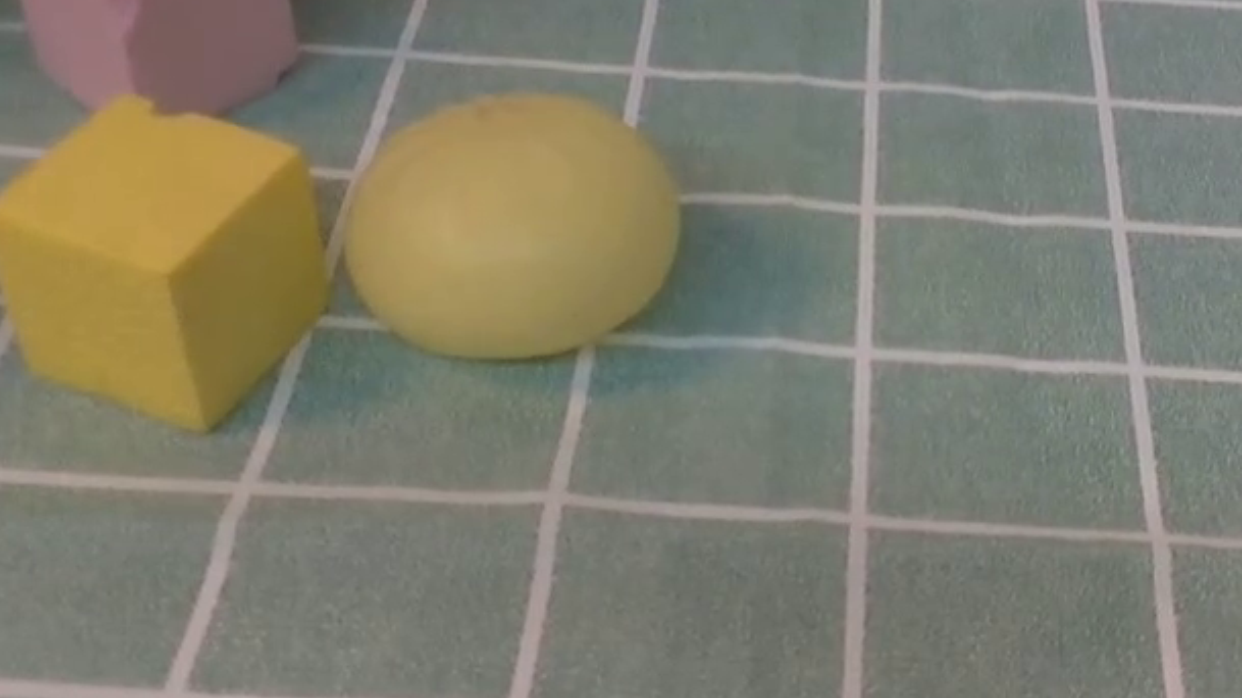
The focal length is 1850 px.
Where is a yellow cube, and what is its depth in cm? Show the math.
Pixel: (158, 252)
Edge pixels: (104, 399), (205, 115)
Size in pixels = √((205 − 104)² + (399 − 115)²) = 301 px
Physical size ≈ 4.9 cm
Depth = focal length × physical size / size in pixels = 1850 × 4.9 / 301 = 30.1 cm
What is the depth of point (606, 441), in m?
0.308
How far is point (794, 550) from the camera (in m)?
0.293
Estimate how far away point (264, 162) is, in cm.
30.0
